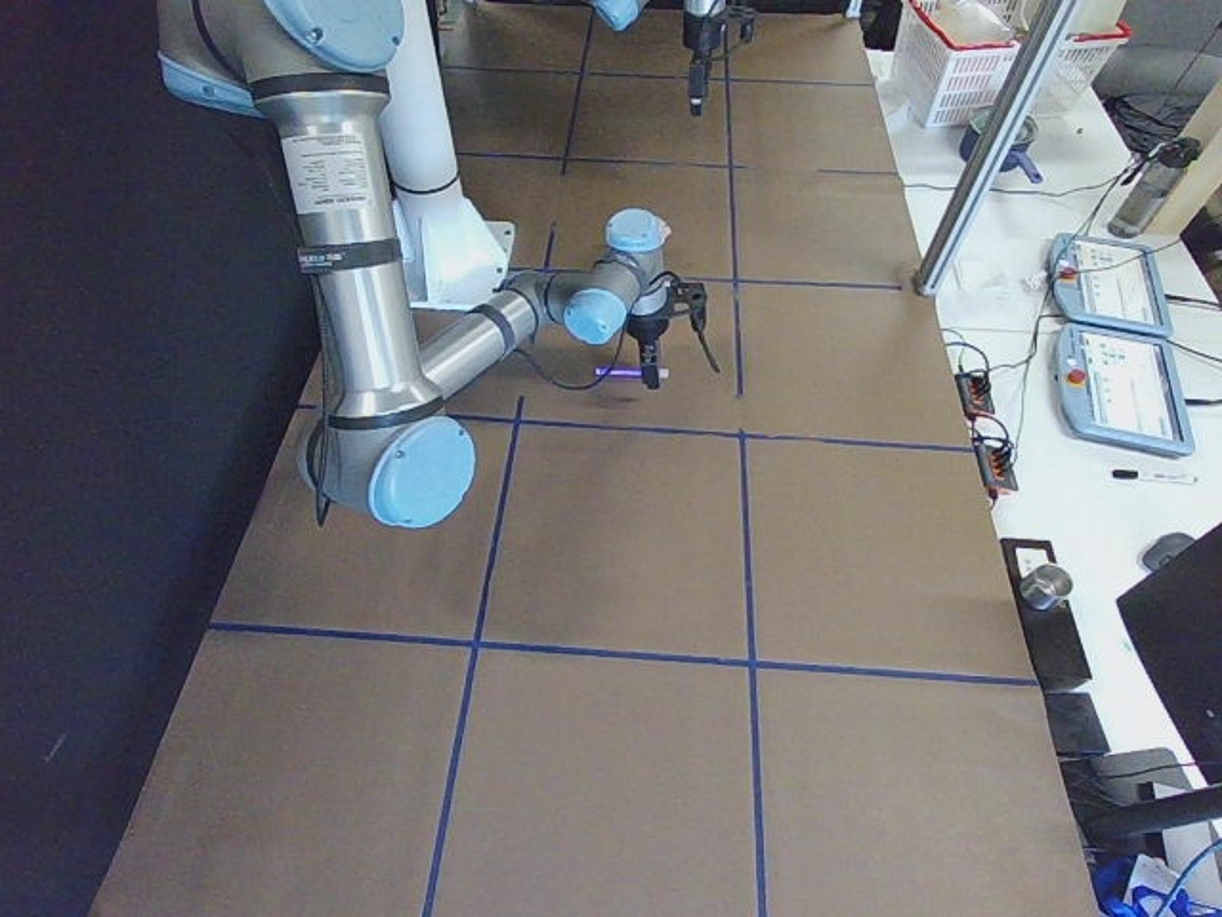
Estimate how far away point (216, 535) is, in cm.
122.1
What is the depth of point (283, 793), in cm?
91.0
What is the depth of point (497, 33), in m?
2.068
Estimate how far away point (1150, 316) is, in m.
1.512
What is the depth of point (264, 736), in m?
0.953
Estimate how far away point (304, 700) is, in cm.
97.8
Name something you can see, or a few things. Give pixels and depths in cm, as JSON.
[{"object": "aluminium frame post", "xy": [991, 62], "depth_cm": 179.5}, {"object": "black box under cup", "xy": [1054, 639], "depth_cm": 106.6}, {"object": "white plastic basket", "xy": [1087, 41], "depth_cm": 180.7}, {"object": "small steel cup", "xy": [1045, 585], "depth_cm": 108.5}, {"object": "grey computer mouse", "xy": [1167, 547], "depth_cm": 117.9}, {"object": "black monitor corner", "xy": [1175, 612], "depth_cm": 90.3}]
